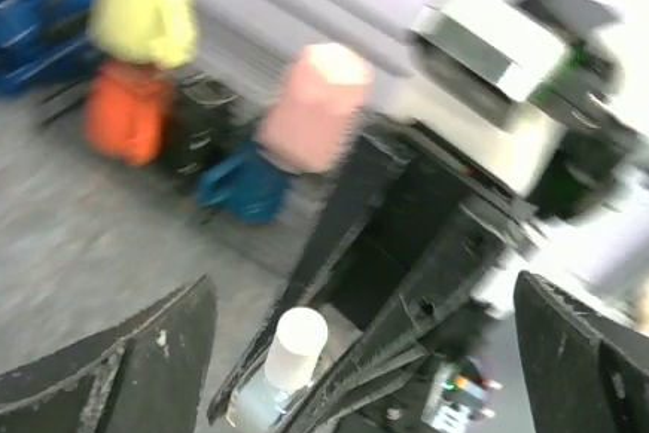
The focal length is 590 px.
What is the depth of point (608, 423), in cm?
8.9
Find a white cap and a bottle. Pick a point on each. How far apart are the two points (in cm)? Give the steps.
White cap: at (298, 342), depth ≈ 17.3 cm
Bottle: at (262, 398), depth ≈ 19.4 cm
Gap in the image plane ≈ 2.7 cm
Depth gap = 19.4 − 17.3 = 2.1 cm
Total distance = √(gap in the image plane² + depth gap²) = √(2.7² + 2.1²) = 3.4 cm
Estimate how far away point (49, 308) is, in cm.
53.7
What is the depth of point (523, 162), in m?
0.21
